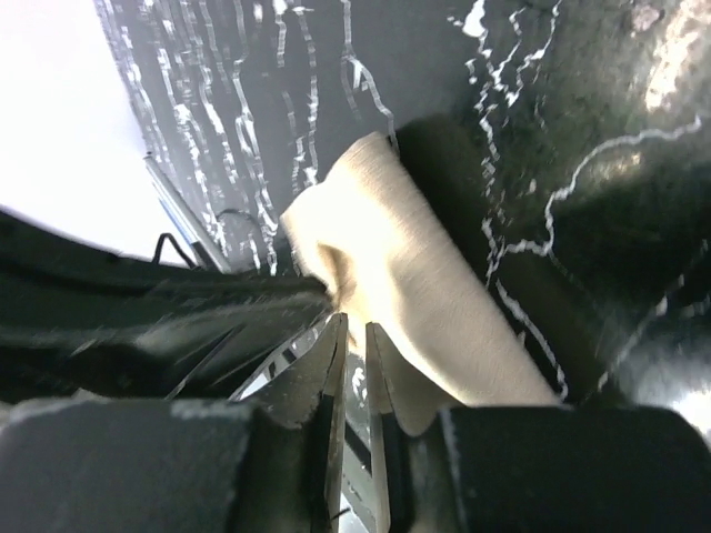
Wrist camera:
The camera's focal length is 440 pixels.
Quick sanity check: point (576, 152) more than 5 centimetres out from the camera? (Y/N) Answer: Y
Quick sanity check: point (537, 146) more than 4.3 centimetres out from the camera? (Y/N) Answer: Y
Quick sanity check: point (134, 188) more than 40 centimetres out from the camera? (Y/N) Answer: Y
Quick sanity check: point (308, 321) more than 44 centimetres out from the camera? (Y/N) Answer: N
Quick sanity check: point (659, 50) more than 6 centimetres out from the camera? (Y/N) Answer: Y
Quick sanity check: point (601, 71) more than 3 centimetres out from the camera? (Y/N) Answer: Y
